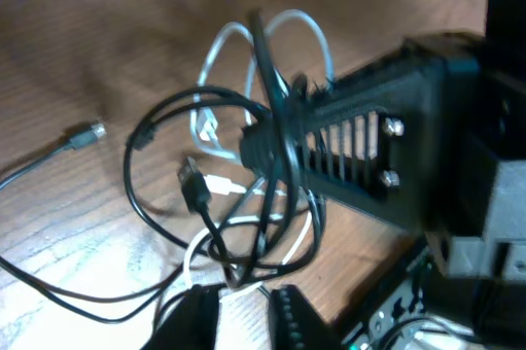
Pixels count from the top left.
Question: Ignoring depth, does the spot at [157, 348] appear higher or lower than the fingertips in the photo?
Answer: lower

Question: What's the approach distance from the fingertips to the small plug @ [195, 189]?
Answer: 134 mm

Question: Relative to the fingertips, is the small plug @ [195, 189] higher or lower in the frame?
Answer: higher

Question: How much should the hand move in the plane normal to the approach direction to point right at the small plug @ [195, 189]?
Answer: 33 mm left, 31 mm down

